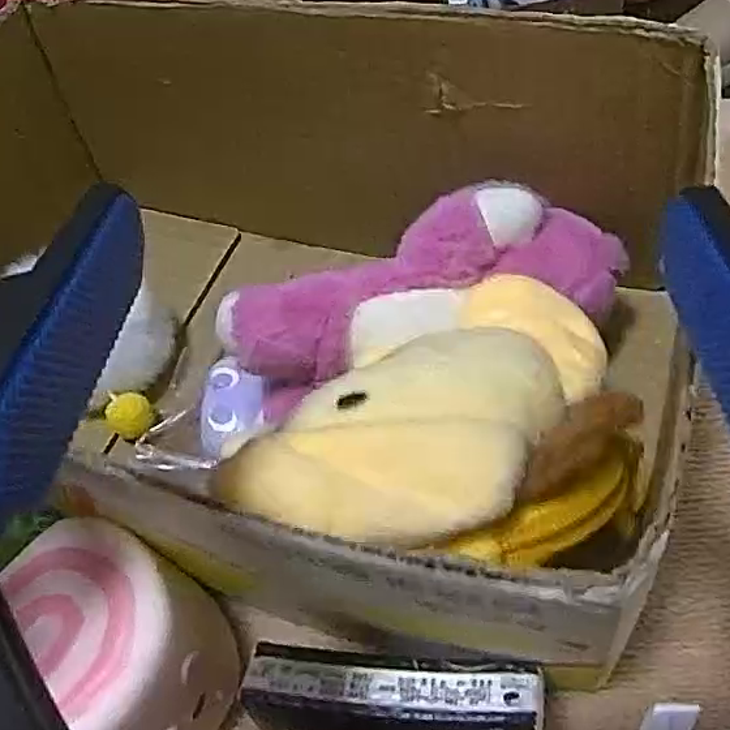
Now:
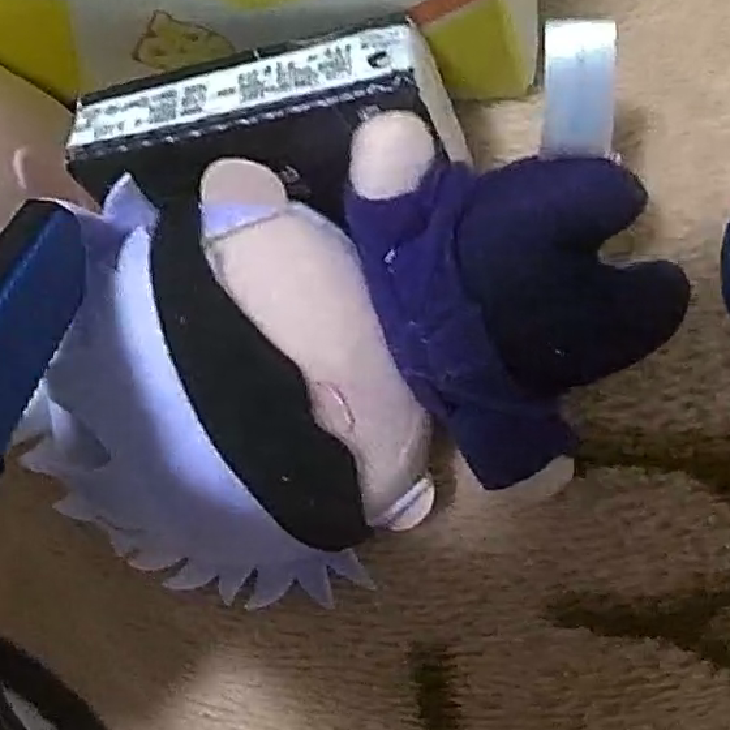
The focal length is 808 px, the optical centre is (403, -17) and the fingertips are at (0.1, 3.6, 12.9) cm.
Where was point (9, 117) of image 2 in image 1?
[184, 627]
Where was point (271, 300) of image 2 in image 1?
out of view
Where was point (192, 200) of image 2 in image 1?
out of view
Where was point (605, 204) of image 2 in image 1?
out of view
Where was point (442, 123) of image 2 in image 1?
out of view
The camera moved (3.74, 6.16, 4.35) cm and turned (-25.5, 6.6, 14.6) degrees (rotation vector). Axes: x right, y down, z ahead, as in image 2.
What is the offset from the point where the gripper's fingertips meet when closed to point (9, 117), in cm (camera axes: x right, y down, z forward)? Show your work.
In image 1: (184, 627)
Lens distortion: too large to triangulate
Depth by eye: about 14.1 cm
Right of the camera: about -7.6 cm
Down from the camera: about 2.6 cm
From the fingertips = (right, down, depth) - fingertips = (-7.6, 2.6, 14.1) - (0.1, 3.6, 12.9) = (-7.7, -1.0, 1.2) cm
Would closing now pinch that exact spot? no
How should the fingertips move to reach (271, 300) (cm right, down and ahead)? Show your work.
In image 1: out of view, so can't triangulate
Depth by eye: about 11.0 cm
Right of the camera: about -1.9 cm
Down from the camera: about 4.6 cm
From the fingertips = (right, down, depth) - fingertips = (-1.9, 4.6, 11.0) - (0.1, 3.6, 12.9) = (-2.0, 1.0, -1.9) cm
Would closing now pinch that exact spot? maybe
